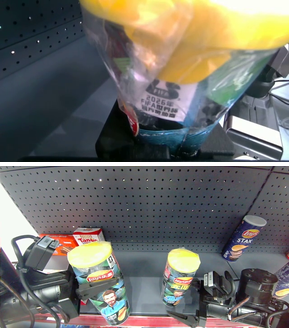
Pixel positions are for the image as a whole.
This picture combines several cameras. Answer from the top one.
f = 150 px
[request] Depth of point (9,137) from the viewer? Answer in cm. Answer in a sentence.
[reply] Measured from the camera, point (9,137) is 21.8 cm away.
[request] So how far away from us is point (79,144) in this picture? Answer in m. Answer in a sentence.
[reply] The camera sees point (79,144) at a depth of 0.235 m.
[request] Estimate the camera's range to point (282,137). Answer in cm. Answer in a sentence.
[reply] The range from the camera to point (282,137) is 44.3 cm.
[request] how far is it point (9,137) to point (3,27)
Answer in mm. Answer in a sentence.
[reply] The straight-line distance between point (9,137) and point (3,27) is 176 mm.
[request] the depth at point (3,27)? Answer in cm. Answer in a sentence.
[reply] The distance from the camera to point (3,27) is 24.4 cm.
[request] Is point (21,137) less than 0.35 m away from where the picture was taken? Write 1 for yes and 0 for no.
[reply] 1
